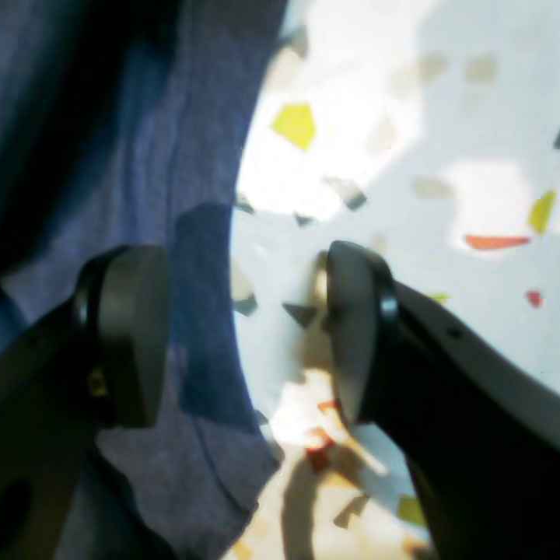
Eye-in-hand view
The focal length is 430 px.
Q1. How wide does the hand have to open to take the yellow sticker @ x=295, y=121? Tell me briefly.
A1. Width-wise, the yellow sticker @ x=295, y=121 comes in at 1.1 centimetres.

